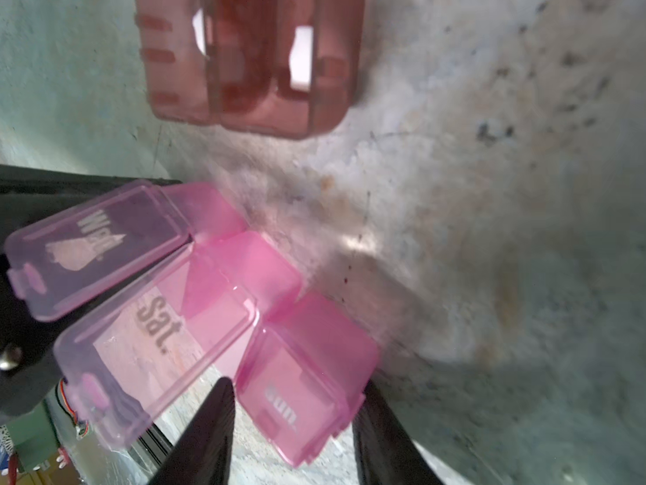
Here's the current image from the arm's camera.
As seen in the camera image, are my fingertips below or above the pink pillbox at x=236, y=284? Below
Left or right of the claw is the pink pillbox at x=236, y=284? Left
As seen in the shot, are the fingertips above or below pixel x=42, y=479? Above
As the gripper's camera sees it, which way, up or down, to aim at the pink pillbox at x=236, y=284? Up
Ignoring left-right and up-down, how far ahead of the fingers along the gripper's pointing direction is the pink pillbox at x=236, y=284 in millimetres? About 10 mm
